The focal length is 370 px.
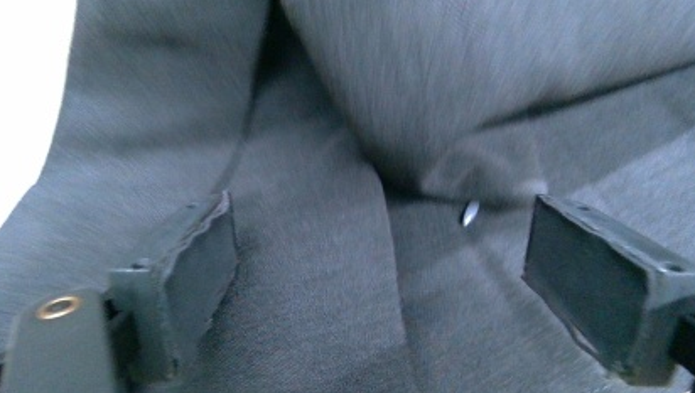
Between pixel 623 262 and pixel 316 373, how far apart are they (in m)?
0.07

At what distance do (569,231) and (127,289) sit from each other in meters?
0.09

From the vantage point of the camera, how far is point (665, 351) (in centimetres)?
6.2

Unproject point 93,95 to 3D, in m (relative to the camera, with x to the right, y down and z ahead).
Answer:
(-0.109, -0.044, 0.157)

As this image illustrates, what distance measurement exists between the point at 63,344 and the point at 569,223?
0.307 ft

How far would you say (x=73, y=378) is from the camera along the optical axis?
0.05 metres

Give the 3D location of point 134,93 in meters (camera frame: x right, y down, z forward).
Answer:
(-0.094, -0.045, 0.161)

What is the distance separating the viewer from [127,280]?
0.203 feet

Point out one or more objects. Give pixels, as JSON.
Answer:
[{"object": "grey cloth", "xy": [346, 120]}]

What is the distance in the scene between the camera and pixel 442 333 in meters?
0.11

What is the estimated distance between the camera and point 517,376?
4.04 inches

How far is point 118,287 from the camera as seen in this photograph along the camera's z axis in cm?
6.2

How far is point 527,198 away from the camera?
0.453ft

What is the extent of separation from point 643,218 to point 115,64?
0.727 ft

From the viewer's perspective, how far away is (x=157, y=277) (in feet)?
0.20
